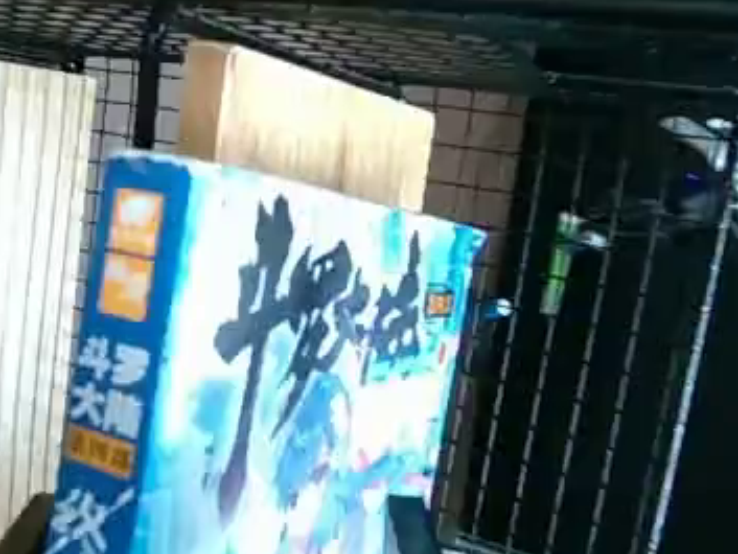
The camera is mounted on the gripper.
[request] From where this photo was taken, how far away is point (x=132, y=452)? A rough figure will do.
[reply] 0.11 m, roughly.
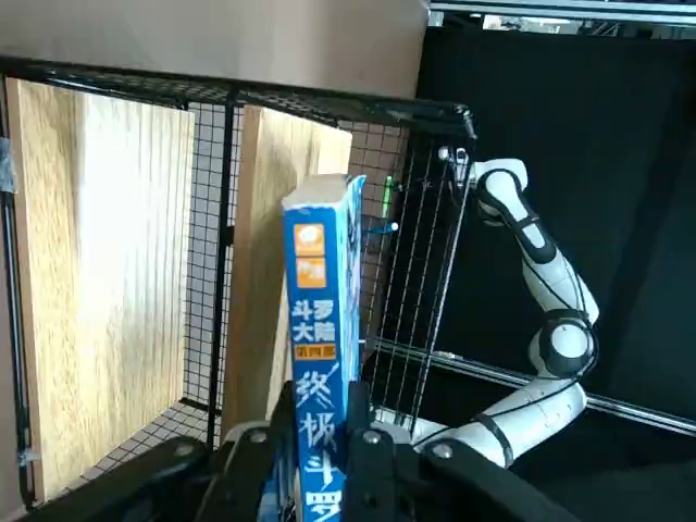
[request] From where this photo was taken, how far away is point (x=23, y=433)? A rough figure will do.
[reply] 0.29 m, roughly.
